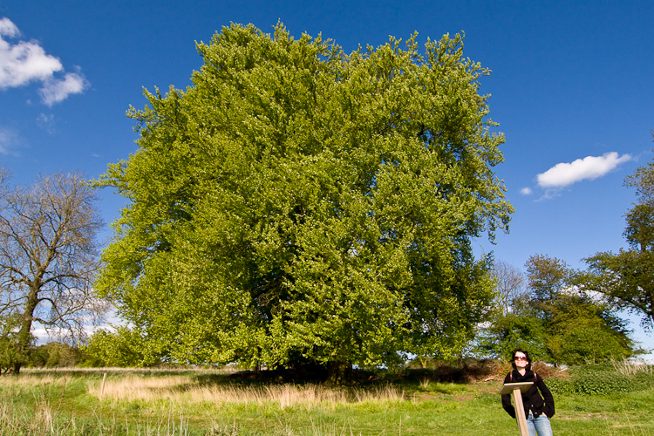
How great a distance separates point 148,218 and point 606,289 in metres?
36.5

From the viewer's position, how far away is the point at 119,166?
2155cm

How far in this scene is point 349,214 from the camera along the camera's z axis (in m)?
14.0

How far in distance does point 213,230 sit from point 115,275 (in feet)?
25.7

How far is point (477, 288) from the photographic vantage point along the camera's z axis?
16.9 meters

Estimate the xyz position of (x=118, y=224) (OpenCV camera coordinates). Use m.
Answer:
(-10.72, 0.33, 19.86)

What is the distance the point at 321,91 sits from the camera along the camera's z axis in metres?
18.3

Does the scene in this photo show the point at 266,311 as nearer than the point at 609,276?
Yes

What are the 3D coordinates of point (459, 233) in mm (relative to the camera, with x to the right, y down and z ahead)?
(5744, 657, 16983)

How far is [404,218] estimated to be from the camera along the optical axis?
47.7 feet

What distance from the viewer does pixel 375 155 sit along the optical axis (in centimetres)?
1527

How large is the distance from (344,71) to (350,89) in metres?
3.29

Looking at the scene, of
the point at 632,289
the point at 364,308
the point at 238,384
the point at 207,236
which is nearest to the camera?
the point at 364,308

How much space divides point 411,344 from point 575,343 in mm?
16711

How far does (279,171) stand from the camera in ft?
49.4

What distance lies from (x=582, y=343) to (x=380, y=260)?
772 inches

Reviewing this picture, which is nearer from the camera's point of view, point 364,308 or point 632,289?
point 364,308

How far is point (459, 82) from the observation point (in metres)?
16.1

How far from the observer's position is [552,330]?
33506 millimetres

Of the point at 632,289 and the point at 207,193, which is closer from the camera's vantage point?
the point at 207,193

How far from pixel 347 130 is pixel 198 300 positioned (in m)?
8.93

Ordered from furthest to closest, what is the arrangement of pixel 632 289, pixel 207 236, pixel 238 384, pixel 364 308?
pixel 632 289, pixel 238 384, pixel 207 236, pixel 364 308

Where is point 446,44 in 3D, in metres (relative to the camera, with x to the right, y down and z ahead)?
(5.48, -8.02, 17.94)
